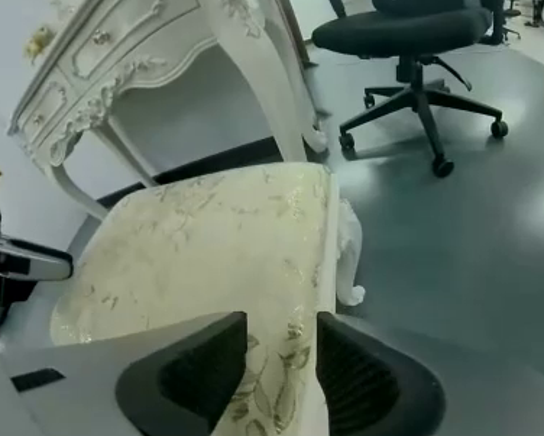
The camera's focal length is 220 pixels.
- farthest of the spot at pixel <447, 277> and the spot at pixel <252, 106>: spot at pixel <252, 106>
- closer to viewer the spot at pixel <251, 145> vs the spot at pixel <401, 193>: spot at pixel <401, 193>
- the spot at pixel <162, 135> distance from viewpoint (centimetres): 97.0
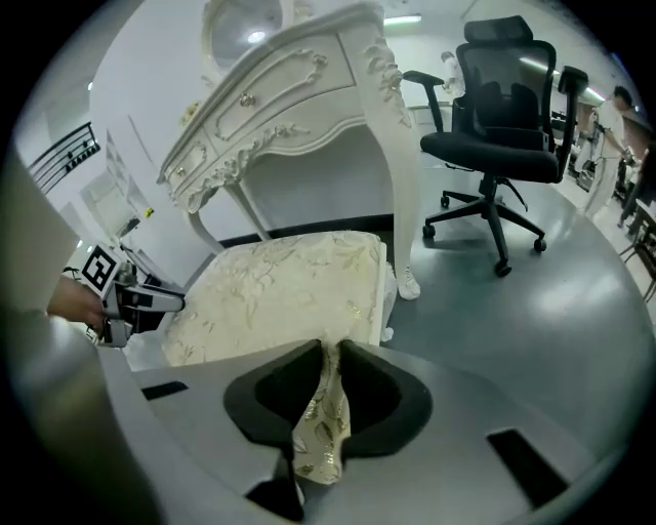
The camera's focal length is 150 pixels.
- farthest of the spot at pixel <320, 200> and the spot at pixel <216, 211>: spot at pixel <216, 211>
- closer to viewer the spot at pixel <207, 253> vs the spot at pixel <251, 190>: spot at pixel <251, 190>
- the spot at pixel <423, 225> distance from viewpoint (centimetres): 75.7
